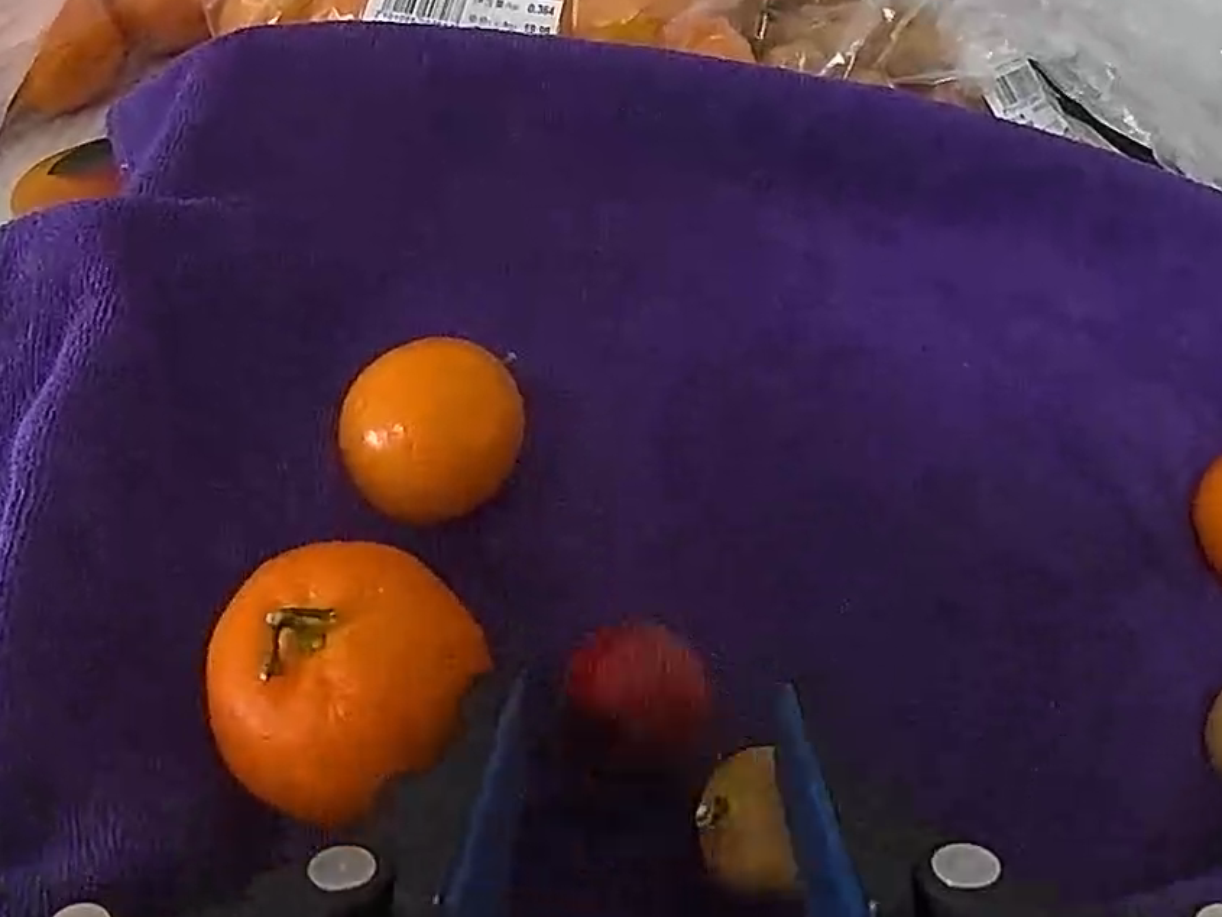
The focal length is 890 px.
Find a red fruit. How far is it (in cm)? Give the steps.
Position in the image: (638, 684)
Edge pixels: (581, 643), (707, 720)
Apparent size = √((707 − 581)² + (720 − 643)²) = 148 px
True size ≈ 2.2 cm
Distance = focal length × true size ÷ apparent size = 890 × 2.2 ÷ 148 = 13.2 cm
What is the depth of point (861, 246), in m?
0.228
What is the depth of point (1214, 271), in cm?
24.6
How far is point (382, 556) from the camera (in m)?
0.119
